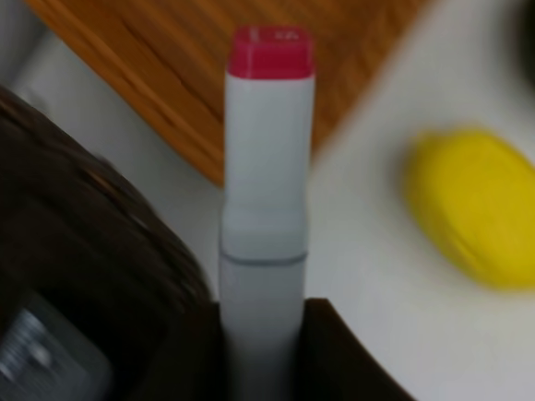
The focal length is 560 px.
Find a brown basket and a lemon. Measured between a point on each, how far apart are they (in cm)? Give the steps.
Brown basket: pixel (43, 219), depth ≈ 32.7 cm
Lemon: pixel (468, 182), depth ≈ 26.5 cm
Gap across the image ≈ 22.3 cm
Depth gap = 32.7 − 26.5 = 6.2 cm
Distance = √(gap across the image² + depth gap²) = √(22.3² + 6.2²) = 23.1 cm
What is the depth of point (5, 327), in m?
0.320
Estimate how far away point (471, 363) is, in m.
0.298
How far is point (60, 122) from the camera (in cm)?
33.5
